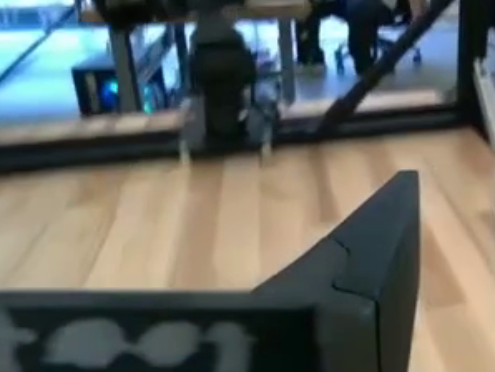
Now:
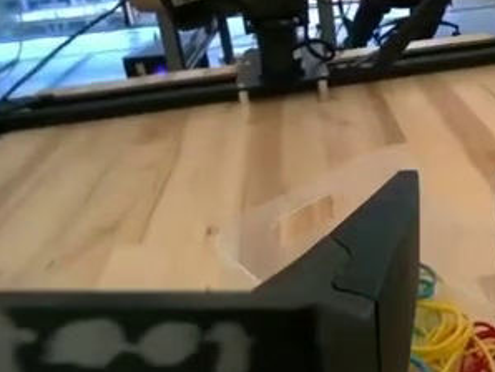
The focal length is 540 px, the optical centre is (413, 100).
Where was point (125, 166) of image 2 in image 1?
[56, 236]
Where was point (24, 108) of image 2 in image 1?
out of view
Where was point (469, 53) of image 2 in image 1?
[413, 119]
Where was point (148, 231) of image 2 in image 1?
hidden
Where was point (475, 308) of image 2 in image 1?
out of view
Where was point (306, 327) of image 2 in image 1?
on the gripper
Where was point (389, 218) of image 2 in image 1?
on the gripper
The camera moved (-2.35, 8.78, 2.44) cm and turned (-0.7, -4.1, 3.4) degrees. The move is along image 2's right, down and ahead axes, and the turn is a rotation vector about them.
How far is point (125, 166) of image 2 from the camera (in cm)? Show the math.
Match in image 1: (56, 236)
Lens distortion: too large to triangulate
Depth: about 56.8 cm
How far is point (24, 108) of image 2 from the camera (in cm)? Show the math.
Match in image 1: out of view, so can't triangulate
Depth: about 71.3 cm
